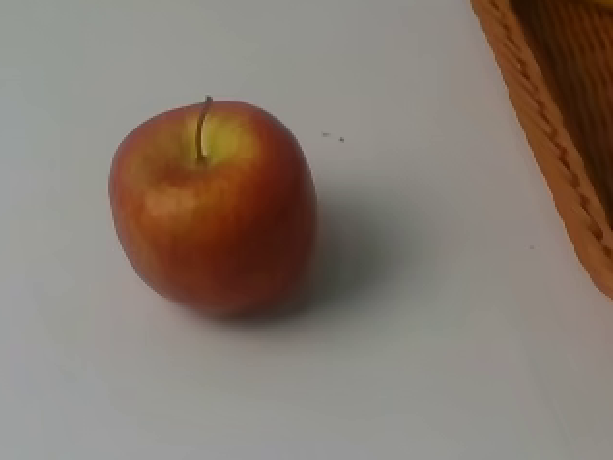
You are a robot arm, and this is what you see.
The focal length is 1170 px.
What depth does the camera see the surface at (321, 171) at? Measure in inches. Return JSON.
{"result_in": 20.5}

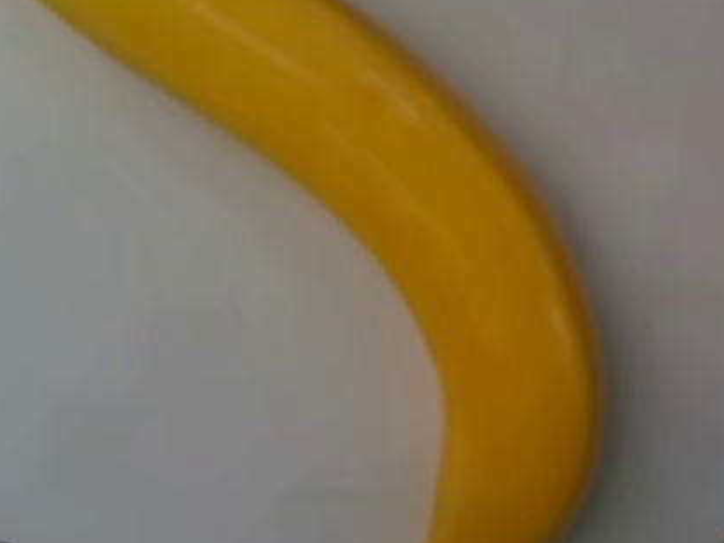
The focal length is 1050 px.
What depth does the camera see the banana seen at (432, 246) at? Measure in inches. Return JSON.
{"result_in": 8.4}

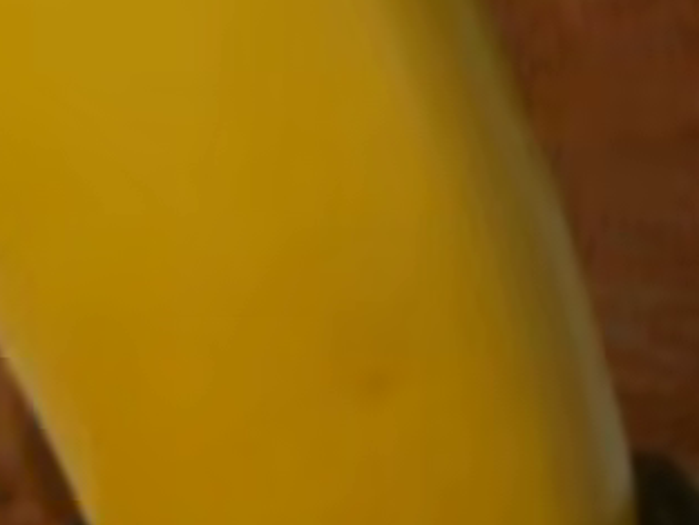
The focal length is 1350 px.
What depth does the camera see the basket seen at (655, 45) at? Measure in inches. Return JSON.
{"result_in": 12.2}

